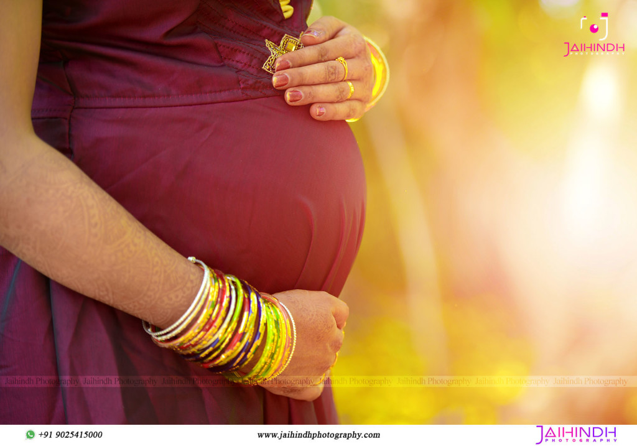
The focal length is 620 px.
[request] checking depth order, the gold star-shaped jewelry @ (280, 50) or the multicolored bangle stack @ (232, 330) nearer the camera?
[reply] multicolored bangle stack
[request] Measure the multicolored bangle stack @ (232, 330) for me, longest side. Use centimeters. Number only.
[reply] 11.4
